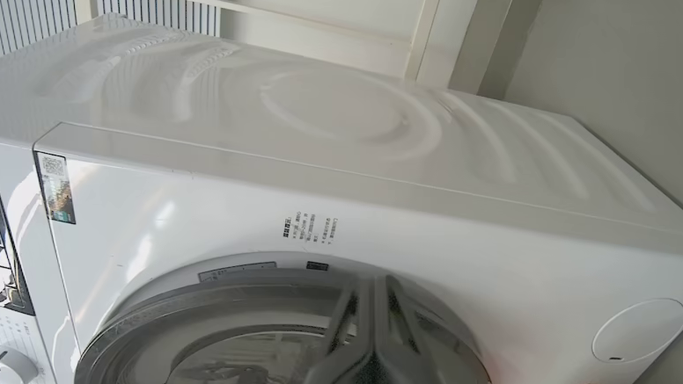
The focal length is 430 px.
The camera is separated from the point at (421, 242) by 40.3 cm.
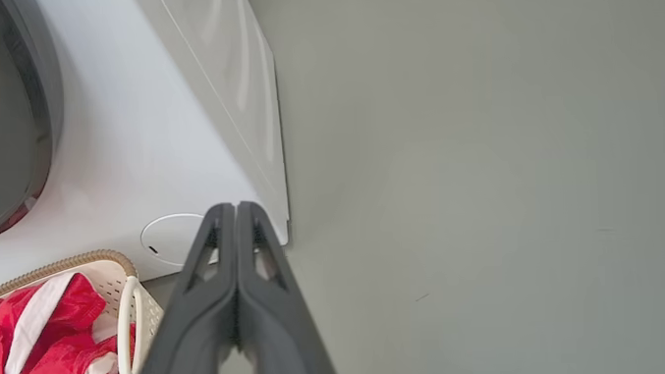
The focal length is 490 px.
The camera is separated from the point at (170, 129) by 43.4 cm.
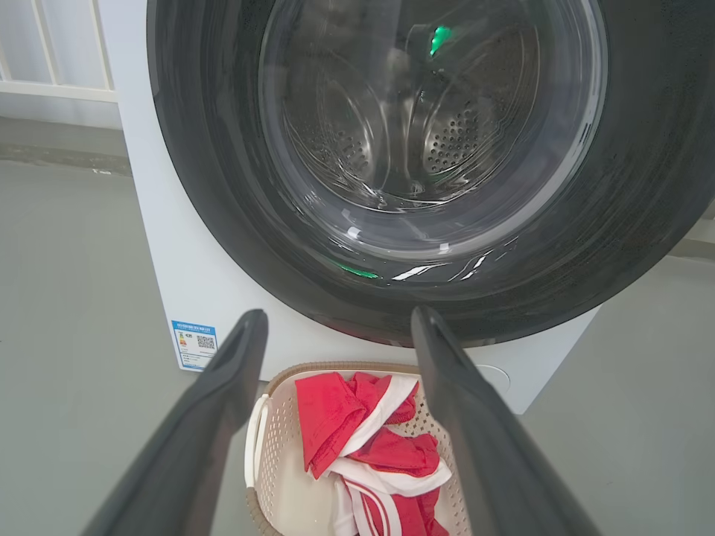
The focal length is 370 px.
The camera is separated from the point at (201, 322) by 55.1 cm.
